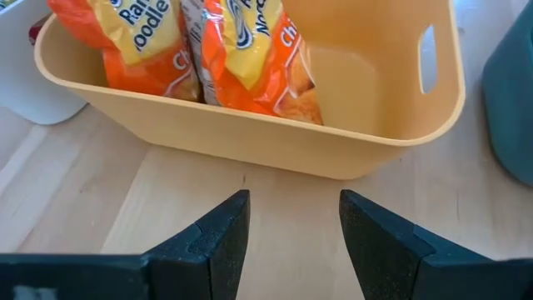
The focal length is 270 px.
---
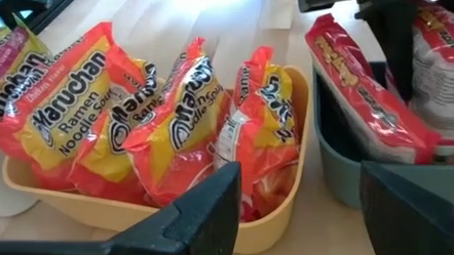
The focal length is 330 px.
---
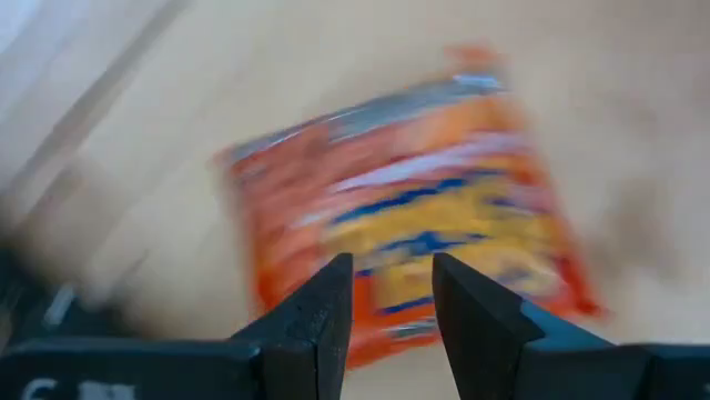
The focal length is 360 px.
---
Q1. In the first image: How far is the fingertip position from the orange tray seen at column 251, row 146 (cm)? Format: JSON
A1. {"estimate_cm": 5}

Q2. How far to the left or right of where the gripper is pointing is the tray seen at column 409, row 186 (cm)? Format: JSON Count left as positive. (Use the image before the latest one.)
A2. {"left_cm": -3}

